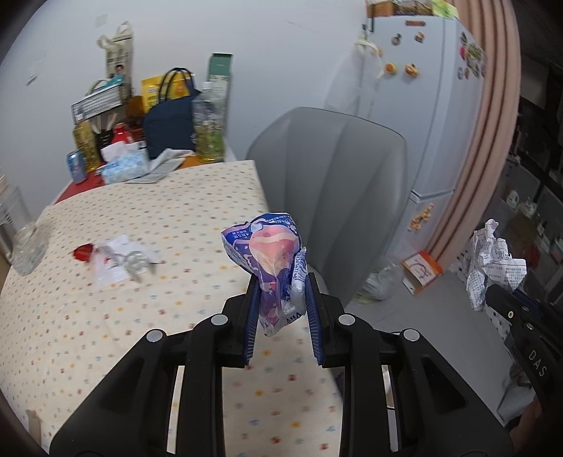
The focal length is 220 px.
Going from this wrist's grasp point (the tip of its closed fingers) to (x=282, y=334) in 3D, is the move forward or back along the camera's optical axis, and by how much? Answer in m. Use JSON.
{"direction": "forward", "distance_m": 0.093}

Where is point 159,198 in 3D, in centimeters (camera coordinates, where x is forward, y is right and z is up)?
(42.5, -26.9, 6.0)

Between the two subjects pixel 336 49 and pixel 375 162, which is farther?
pixel 336 49

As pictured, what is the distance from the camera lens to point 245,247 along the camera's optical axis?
0.12m

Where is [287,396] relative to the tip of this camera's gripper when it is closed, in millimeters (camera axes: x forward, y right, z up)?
(35, 7, -135)

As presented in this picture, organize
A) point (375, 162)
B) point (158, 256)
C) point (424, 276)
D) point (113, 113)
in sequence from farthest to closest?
point (424, 276) → point (113, 113) → point (375, 162) → point (158, 256)

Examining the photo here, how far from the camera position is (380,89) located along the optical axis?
82.9cm

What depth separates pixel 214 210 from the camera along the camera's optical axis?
1.307 ft

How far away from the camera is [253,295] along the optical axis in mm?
100

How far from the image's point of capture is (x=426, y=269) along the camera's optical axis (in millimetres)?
1117

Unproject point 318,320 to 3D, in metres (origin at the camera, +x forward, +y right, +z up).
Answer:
(0.082, 0.015, -0.039)

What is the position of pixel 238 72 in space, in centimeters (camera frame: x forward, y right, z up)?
(78.3, -19.2, 68.3)

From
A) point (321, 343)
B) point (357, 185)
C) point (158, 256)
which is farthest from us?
point (357, 185)

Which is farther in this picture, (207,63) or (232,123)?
(232,123)

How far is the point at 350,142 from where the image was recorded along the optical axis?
0.53 meters

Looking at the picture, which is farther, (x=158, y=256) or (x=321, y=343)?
(x=158, y=256)

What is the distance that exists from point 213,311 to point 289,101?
1.02 meters

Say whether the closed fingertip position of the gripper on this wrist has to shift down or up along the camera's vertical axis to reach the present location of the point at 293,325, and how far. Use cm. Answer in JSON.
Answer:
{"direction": "down", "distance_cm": 8.2}

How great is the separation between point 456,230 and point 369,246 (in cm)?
103.6

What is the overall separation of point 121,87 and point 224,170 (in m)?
0.62

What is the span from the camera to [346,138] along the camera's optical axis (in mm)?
536

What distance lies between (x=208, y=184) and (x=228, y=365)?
0.46 m

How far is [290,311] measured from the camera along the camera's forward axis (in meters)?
0.12

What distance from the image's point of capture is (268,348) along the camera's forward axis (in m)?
0.21

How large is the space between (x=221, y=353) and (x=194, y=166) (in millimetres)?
540

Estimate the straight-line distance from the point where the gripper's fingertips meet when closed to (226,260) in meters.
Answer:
0.19

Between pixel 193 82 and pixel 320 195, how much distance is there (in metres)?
0.58
